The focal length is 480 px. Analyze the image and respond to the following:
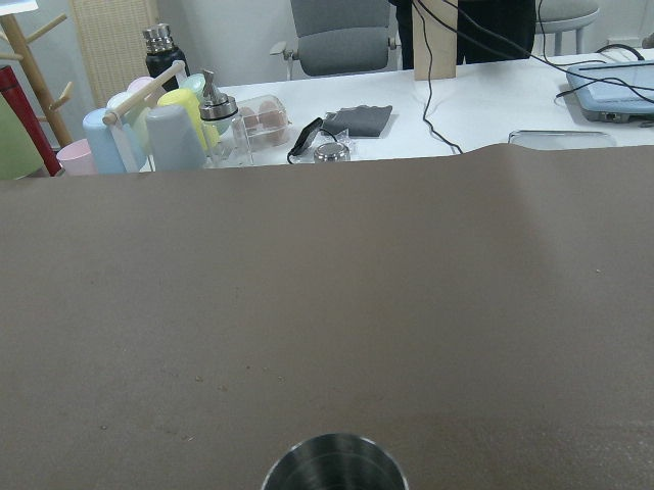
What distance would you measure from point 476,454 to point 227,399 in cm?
16.3

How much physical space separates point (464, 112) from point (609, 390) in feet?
2.386

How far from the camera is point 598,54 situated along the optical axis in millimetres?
1072

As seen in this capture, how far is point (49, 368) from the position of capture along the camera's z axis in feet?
1.218

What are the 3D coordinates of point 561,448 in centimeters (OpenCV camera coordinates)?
(13.1, 11.3, 26.6)

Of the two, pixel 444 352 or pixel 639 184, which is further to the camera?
pixel 639 184

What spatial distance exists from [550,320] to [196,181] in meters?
0.436

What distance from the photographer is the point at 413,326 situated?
0.355 m

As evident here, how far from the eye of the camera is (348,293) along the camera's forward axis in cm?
39.3

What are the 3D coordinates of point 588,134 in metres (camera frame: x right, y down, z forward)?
(0.392, -0.171, 0.713)

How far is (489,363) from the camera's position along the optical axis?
318 millimetres

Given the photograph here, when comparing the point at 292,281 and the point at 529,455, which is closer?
the point at 529,455

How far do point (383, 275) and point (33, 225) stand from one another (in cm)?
43.3

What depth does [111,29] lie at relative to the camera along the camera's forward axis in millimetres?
2184

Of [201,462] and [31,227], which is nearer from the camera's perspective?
[201,462]

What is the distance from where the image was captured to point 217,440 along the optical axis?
30.0cm

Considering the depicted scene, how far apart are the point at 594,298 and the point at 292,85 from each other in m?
1.009

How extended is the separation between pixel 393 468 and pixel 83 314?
32.3cm

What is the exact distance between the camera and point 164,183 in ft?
1.998

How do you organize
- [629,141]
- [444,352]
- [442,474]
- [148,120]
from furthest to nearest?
[629,141], [148,120], [444,352], [442,474]

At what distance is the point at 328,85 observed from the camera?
3.833 feet

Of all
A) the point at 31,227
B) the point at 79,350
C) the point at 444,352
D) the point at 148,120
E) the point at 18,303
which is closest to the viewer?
the point at 444,352

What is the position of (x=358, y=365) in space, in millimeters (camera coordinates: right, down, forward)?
(21, 83, 332)
